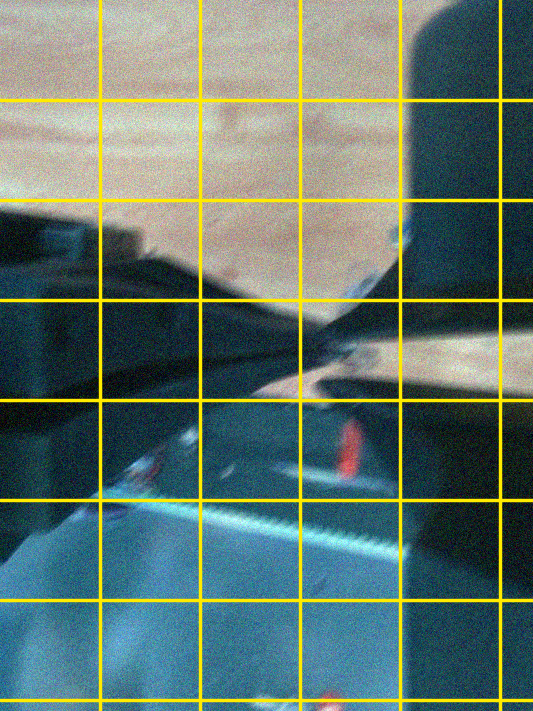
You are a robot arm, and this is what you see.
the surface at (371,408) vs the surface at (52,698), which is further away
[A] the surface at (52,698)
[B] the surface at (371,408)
[A] the surface at (52,698)
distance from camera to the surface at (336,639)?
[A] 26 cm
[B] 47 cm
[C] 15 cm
[B] 47 cm
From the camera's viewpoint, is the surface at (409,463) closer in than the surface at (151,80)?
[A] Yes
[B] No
[A] Yes
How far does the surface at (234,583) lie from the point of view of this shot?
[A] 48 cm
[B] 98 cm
[A] 48 cm
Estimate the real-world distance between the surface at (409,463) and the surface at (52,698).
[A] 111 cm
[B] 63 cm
[B] 63 cm
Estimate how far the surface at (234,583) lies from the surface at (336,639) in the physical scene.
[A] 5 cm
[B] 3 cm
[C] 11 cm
[C] 11 cm
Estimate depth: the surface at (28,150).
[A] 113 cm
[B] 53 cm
[B] 53 cm
